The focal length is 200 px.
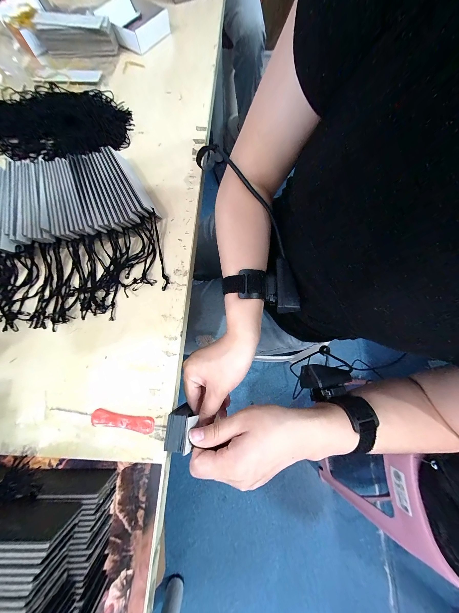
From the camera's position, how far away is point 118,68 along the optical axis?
1.246 ft

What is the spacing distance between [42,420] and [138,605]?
0.184 m

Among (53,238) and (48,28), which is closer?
(53,238)

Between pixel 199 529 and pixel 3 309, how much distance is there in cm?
107.1

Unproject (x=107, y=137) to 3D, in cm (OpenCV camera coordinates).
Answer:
(-19.1, -26.5, 30.8)

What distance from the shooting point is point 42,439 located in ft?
0.662

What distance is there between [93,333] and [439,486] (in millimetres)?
665

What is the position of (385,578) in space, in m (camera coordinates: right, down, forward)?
(0.588, 1.026, 0.739)

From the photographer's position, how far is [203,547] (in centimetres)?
76.3

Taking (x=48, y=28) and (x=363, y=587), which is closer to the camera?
(x=48, y=28)

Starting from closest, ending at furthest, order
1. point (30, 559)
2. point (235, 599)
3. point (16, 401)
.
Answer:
point (30, 559) < point (16, 401) < point (235, 599)

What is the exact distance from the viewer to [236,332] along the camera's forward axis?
0.228 meters

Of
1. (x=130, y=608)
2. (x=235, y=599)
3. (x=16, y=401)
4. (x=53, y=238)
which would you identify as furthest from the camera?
(x=235, y=599)

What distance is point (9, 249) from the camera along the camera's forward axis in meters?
0.238

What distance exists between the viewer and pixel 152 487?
0.191 meters

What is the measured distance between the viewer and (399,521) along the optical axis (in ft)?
1.535

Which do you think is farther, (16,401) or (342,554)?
(342,554)

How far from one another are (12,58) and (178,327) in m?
0.574

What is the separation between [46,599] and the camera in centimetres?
12.7

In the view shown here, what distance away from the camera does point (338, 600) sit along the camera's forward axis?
73.1 cm

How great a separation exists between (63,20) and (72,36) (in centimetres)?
1.9

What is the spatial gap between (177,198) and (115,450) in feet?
1.055

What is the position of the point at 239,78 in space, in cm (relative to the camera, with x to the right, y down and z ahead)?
(4.6, -105.9, 91.1)
